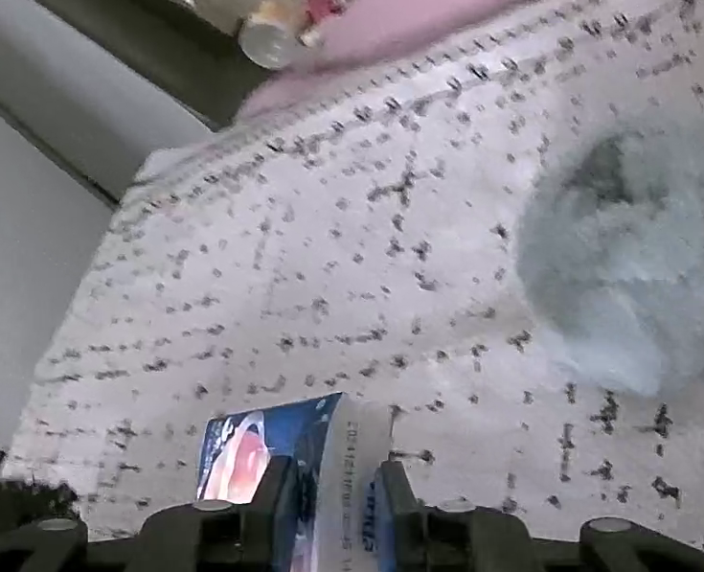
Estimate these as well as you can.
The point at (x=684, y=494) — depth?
Approximately 18.5 cm.
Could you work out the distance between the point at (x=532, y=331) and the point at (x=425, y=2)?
~30.0 cm
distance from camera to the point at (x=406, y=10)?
About 48.4 cm from the camera.
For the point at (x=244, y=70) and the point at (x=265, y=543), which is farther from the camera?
The point at (x=244, y=70) is deeper.
